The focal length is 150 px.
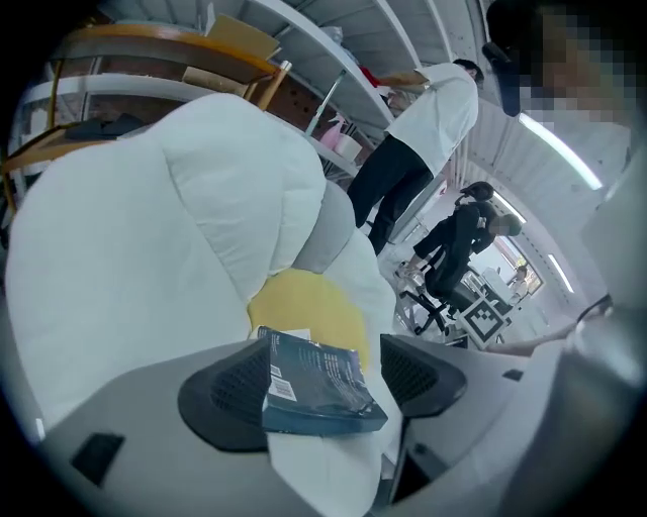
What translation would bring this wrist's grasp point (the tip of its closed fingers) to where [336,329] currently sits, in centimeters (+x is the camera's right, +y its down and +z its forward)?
(1.9, 12.9, 28.1)

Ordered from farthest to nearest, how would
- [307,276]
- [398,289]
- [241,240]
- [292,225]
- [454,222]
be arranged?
[398,289] → [454,222] → [307,276] → [292,225] → [241,240]

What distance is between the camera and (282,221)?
0.34 m

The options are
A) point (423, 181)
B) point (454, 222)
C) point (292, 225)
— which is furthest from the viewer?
point (454, 222)

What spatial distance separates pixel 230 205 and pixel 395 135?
756 millimetres

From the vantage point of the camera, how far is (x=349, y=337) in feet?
1.30

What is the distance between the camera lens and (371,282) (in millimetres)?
561

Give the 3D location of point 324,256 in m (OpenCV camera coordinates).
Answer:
(-0.007, -0.018, 0.532)

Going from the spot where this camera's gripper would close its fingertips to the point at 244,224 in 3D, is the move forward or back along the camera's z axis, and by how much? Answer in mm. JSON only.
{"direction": "forward", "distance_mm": 121}

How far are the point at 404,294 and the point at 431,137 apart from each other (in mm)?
1177

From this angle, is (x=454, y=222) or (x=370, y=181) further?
(x=454, y=222)

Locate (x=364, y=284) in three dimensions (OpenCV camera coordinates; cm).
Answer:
(14.3, 8.3, 55.5)

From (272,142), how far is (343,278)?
0.47 metres

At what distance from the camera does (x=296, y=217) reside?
0.37 metres

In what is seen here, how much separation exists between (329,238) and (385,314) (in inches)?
13.18

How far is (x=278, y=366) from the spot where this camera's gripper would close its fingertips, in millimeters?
203

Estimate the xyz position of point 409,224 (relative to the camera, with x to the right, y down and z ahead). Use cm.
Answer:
(154.9, -69.6, 257.3)

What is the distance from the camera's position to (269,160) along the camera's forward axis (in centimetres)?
23.6

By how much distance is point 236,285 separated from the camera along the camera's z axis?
0.899 ft

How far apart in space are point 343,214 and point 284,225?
0.26m

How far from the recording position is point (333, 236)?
52.4 centimetres

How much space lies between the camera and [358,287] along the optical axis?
551 mm

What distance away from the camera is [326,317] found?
400 mm

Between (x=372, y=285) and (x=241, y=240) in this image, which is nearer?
(x=241, y=240)

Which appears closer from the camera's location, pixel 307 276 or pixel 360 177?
pixel 307 276

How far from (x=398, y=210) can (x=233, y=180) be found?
0.88 metres

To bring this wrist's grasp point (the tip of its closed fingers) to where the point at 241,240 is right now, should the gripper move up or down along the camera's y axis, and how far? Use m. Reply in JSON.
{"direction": "up", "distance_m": 0.090}
